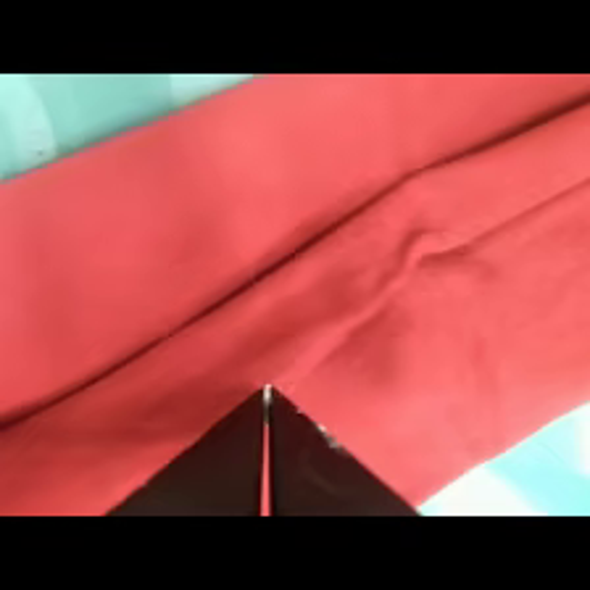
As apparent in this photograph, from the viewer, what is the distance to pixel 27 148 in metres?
0.173

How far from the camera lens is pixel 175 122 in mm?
185

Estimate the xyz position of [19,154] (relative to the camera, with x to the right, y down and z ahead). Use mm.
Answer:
(-69, -41, 172)

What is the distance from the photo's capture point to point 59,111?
17.5cm

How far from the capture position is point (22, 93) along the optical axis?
170mm

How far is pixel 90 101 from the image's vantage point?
0.584 feet

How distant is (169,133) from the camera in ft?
0.607

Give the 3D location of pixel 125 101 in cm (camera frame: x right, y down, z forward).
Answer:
(-4.3, -5.9, 18.2)

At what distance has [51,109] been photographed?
0.174 meters

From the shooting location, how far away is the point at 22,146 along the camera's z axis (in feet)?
0.565

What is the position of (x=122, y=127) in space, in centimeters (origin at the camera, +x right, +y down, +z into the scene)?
(-4.4, -5.2, 18.3)

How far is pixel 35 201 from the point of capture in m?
0.173

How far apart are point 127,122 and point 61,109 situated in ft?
0.060
